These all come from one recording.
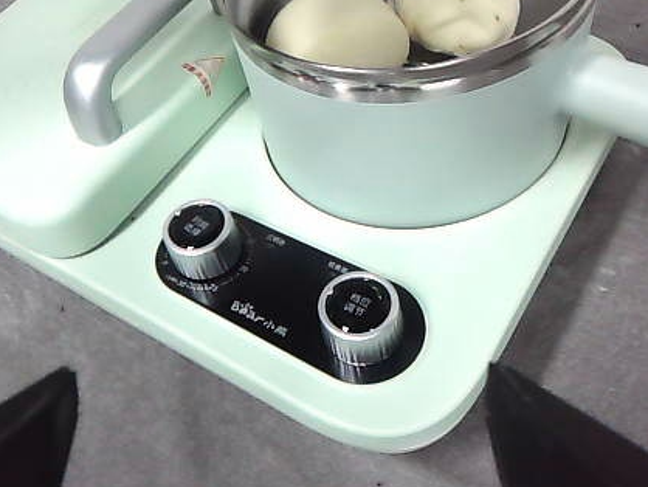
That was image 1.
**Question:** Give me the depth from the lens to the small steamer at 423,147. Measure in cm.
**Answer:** 27.8 cm

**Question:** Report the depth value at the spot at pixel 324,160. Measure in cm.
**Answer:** 30.1 cm

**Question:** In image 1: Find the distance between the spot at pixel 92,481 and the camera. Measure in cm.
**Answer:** 32.6 cm

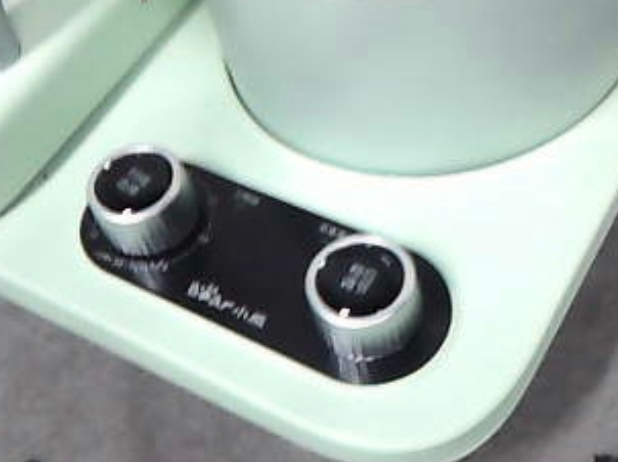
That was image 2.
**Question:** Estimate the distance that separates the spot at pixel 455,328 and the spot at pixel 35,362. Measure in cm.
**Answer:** 17.1 cm

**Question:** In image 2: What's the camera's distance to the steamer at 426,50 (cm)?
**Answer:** 26.2 cm

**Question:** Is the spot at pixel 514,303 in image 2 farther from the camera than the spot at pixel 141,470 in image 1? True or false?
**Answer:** false

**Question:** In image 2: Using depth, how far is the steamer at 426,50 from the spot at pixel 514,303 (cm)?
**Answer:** 8.0 cm

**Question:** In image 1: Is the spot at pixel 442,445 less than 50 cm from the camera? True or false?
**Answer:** true

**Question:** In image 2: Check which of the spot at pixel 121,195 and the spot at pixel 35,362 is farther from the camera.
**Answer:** the spot at pixel 35,362

